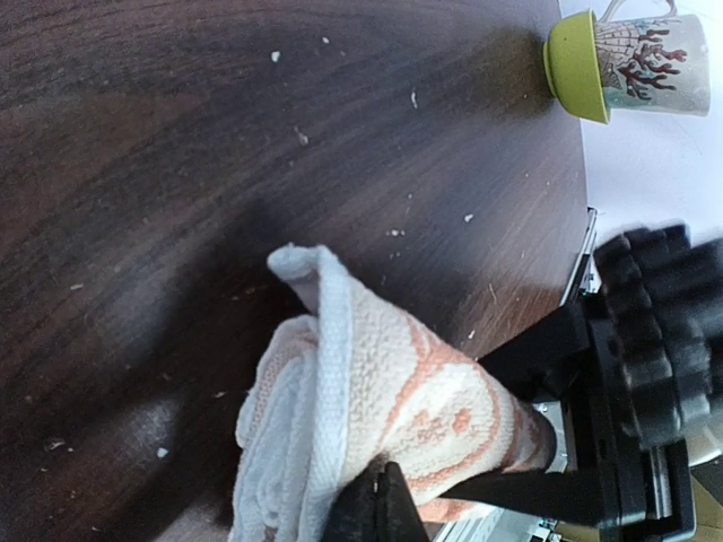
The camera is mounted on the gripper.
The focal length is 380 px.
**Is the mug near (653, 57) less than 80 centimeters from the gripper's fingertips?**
Yes

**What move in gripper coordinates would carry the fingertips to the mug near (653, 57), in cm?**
right by 22.0, then up by 16.4, then forward by 20.0

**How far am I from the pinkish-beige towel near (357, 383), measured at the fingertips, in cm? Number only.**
3.9

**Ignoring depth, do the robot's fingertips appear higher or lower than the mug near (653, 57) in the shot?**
Lower

